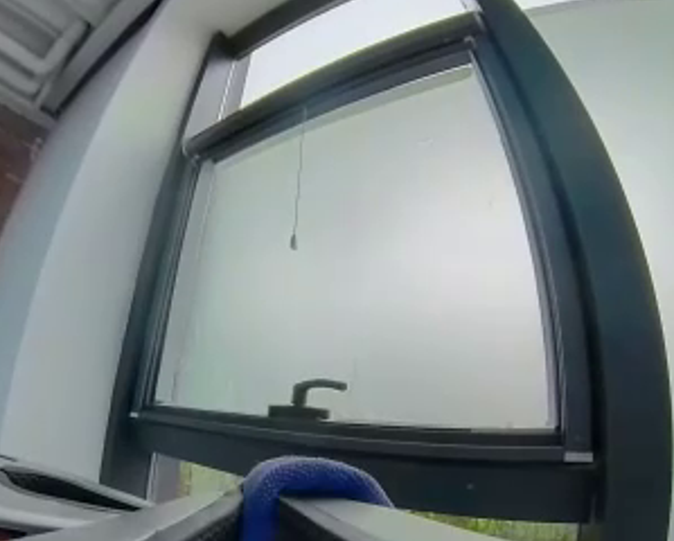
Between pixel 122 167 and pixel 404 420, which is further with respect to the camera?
pixel 122 167

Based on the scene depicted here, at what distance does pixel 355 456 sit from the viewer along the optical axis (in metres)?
0.441

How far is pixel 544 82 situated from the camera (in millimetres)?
543

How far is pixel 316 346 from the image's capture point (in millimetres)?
610

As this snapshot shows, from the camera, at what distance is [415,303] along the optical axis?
0.573 metres

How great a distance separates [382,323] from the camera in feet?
1.906

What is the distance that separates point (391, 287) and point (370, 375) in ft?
0.510

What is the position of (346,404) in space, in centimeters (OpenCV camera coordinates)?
(2.0, 22.2, 54.3)

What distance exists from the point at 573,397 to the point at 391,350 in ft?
0.907

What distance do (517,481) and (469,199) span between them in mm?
449

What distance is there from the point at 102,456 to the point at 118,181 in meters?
0.708

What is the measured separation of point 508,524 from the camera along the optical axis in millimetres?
395

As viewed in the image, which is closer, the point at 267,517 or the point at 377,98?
the point at 267,517

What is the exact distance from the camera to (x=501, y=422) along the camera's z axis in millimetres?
446

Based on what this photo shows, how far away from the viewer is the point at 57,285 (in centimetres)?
60.3

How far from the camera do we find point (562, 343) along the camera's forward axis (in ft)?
1.279

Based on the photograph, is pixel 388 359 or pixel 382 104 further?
pixel 382 104

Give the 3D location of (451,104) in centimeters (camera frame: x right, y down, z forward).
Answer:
(24.7, -34.9, 70.8)

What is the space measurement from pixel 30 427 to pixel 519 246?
0.978 m

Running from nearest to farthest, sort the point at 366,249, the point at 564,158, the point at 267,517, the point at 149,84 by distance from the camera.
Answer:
the point at 267,517 → the point at 564,158 → the point at 366,249 → the point at 149,84

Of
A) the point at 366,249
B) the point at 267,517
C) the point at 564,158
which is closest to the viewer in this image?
the point at 267,517

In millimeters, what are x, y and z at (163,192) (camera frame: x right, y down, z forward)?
(-476, -233, 880)

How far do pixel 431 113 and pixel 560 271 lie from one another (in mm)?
449
